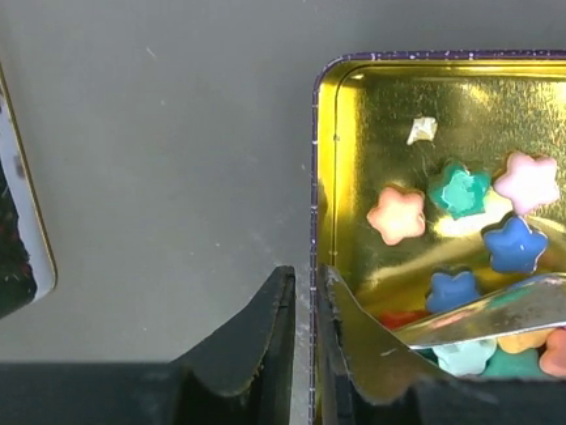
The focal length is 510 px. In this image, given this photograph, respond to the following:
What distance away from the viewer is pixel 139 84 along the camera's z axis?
24.3cm

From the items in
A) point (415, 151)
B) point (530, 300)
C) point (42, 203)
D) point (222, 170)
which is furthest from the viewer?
point (42, 203)

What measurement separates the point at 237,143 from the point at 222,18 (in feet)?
0.18

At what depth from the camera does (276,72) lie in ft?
0.73

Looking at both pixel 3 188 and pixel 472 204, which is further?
pixel 3 188

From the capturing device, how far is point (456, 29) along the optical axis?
0.20 m

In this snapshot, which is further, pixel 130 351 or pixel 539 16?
pixel 130 351

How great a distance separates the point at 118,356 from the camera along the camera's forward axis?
0.928ft

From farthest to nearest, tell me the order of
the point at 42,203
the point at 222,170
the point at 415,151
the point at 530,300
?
1. the point at 42,203
2. the point at 222,170
3. the point at 415,151
4. the point at 530,300

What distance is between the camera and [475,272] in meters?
0.21

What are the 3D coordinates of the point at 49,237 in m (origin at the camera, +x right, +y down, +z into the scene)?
(-0.125, 0.013, 0.277)

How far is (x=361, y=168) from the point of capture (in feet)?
0.70

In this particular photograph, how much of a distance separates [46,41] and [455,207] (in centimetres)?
20.8

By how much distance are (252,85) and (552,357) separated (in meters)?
0.16

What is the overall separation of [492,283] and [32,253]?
0.732 feet

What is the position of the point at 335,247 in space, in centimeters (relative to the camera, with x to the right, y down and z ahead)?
(2.3, 1.5, 21.9)

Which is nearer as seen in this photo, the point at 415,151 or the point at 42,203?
the point at 415,151

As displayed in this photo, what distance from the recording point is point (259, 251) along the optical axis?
24.5 cm

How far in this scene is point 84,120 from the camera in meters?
0.26

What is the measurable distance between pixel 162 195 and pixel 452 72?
0.476ft

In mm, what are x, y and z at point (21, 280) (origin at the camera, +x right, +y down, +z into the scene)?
(-130, 34, 257)

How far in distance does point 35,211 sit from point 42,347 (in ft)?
0.27

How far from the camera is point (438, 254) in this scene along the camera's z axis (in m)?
0.21
